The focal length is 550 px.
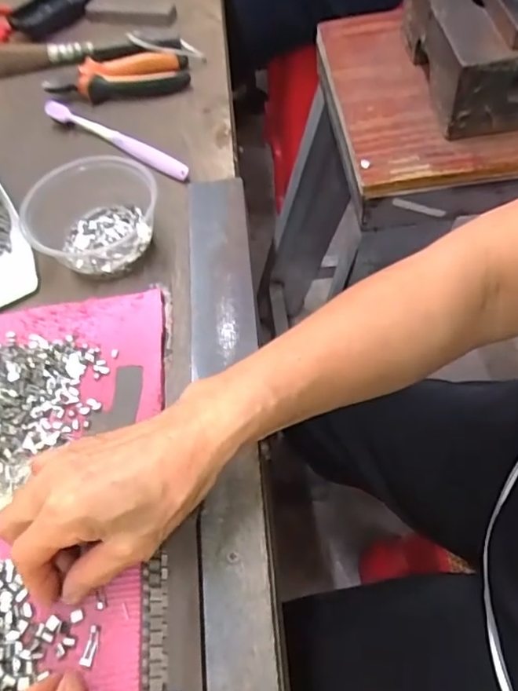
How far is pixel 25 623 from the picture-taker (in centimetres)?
30.8

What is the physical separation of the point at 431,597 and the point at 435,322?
34.1cm

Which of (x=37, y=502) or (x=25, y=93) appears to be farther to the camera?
(x=25, y=93)

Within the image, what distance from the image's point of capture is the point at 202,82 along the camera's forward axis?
588 millimetres

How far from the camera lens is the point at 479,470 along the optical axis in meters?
0.543

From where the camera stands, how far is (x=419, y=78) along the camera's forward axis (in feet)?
2.040

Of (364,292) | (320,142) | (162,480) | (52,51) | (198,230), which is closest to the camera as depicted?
(162,480)

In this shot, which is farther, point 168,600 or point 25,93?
point 25,93

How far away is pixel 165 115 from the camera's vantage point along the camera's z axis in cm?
55.7

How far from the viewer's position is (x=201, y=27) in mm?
659

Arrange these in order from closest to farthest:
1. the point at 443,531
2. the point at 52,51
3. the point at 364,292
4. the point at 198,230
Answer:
the point at 364,292 < the point at 198,230 < the point at 443,531 < the point at 52,51

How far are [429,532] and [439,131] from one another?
41.0 centimetres

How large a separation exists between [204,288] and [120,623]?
0.774 ft

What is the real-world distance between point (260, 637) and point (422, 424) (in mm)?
313

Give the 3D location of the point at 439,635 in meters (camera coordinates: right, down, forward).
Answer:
(0.175, 0.280, 0.530)

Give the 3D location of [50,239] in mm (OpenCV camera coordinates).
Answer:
(-190, -96, 501)

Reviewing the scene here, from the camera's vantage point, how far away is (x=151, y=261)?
46.1 cm

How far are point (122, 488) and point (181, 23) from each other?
609 millimetres

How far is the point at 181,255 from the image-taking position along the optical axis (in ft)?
1.507

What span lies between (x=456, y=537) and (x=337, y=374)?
0.329 meters

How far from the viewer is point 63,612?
30.9 cm

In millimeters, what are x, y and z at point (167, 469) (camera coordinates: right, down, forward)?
(-47, 63, 280)

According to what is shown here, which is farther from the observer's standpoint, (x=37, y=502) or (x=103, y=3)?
(x=103, y=3)
